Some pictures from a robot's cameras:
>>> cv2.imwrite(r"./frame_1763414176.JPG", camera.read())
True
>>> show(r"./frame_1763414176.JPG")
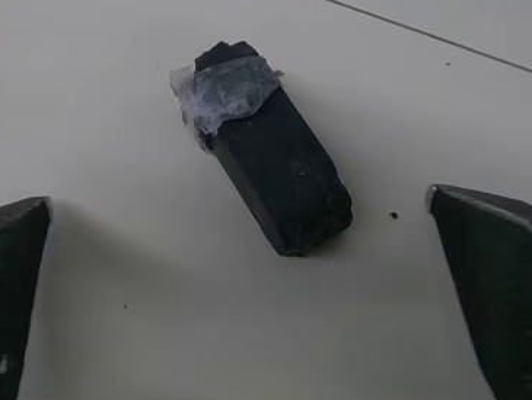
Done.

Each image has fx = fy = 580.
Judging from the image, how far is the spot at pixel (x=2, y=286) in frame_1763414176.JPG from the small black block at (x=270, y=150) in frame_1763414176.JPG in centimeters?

5.0

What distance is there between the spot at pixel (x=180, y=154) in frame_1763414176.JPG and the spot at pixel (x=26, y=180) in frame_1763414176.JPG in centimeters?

3.0

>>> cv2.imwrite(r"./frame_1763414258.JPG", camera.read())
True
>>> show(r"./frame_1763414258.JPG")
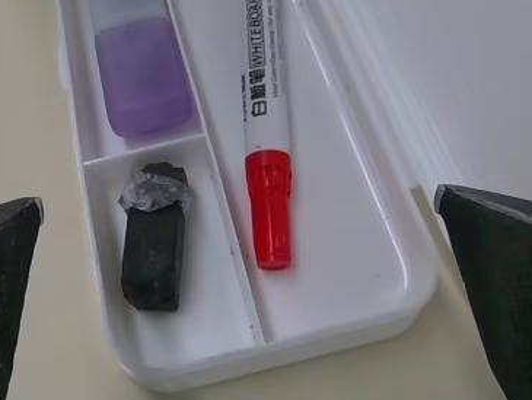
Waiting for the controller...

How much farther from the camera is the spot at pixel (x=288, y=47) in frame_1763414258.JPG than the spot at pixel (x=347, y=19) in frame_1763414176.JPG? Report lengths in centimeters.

6.3

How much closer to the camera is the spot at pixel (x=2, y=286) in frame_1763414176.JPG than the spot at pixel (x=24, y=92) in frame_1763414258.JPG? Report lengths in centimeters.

11.4

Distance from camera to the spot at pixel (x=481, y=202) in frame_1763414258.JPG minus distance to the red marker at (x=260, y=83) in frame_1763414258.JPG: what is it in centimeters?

-8.0

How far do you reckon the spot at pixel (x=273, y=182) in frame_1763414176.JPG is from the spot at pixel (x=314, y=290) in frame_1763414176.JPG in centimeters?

2.0

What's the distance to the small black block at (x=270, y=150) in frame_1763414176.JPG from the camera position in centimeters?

10.3

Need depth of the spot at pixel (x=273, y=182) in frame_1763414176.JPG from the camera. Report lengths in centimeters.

10.2

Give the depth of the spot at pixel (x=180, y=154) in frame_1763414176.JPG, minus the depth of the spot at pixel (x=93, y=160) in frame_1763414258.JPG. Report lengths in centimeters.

-6.6

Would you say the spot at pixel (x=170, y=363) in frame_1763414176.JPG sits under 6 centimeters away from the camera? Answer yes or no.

no

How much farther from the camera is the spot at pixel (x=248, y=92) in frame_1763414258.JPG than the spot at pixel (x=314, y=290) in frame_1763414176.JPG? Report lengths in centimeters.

7.0

